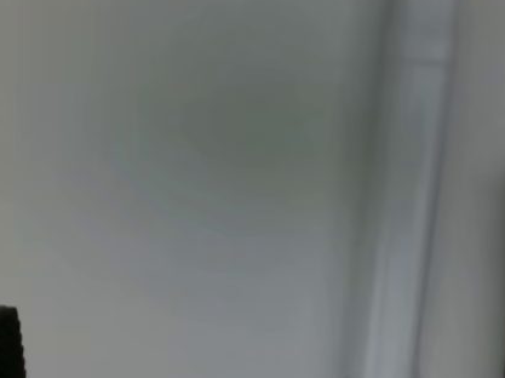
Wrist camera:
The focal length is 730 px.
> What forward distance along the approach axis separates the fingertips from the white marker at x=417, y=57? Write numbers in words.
fifty-three millimetres
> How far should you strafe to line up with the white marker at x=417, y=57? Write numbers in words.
right by thirty-three millimetres
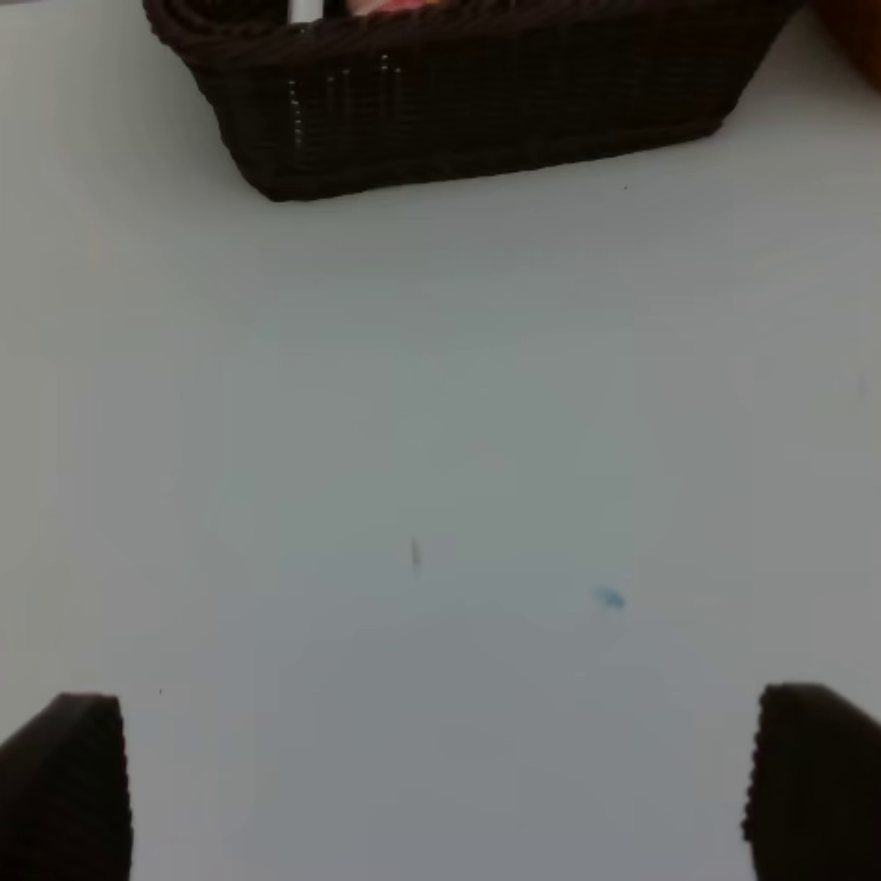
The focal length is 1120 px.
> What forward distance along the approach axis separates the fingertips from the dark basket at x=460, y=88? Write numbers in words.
four hundred seven millimetres
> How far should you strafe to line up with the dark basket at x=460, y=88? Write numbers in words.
right by twenty-two millimetres
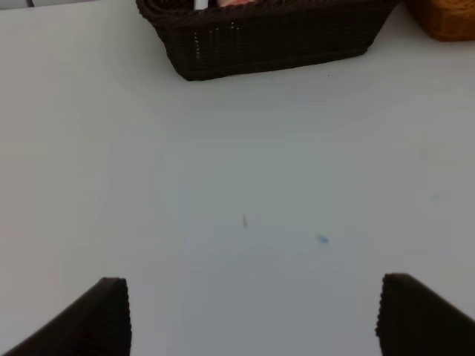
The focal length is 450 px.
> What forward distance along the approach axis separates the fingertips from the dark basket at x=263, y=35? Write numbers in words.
four hundred seven millimetres
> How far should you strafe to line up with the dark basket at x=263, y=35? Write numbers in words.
right by twenty-two millimetres
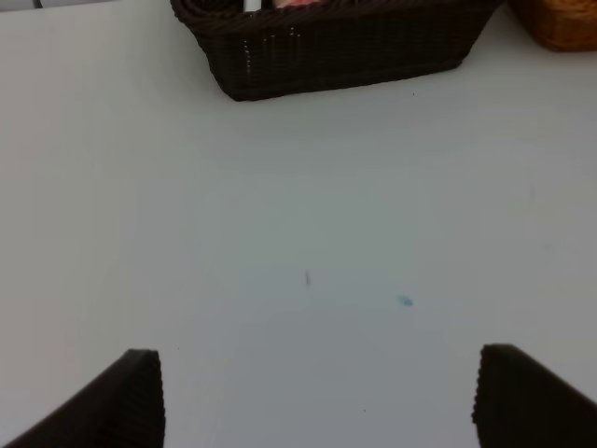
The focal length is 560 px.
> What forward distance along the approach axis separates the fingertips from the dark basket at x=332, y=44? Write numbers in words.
four hundred eight millimetres
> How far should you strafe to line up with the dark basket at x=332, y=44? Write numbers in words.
right by twenty-four millimetres
